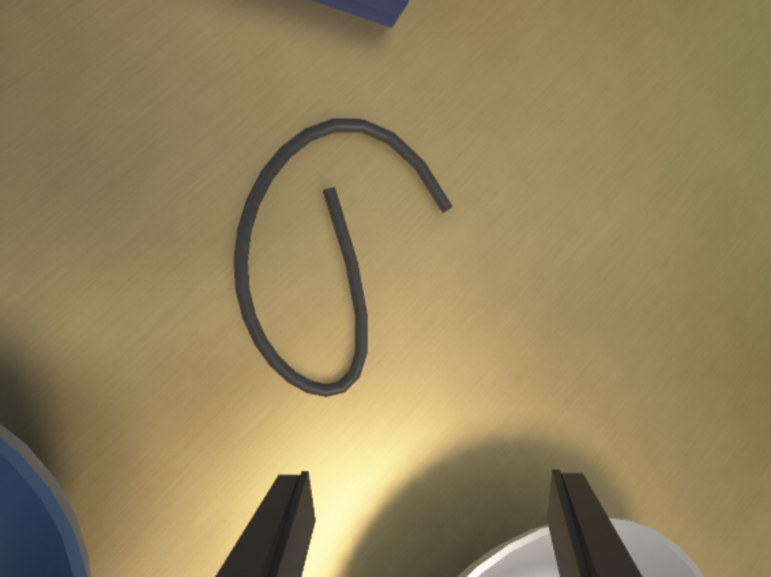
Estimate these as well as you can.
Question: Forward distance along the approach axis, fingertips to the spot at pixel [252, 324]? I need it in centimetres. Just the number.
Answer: 9.5

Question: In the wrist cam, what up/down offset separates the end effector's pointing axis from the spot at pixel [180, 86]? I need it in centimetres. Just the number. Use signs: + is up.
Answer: 7.8

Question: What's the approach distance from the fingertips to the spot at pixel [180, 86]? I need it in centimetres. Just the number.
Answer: 12.8

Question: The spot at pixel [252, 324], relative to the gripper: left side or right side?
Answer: left

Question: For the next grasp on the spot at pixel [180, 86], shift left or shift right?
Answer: left

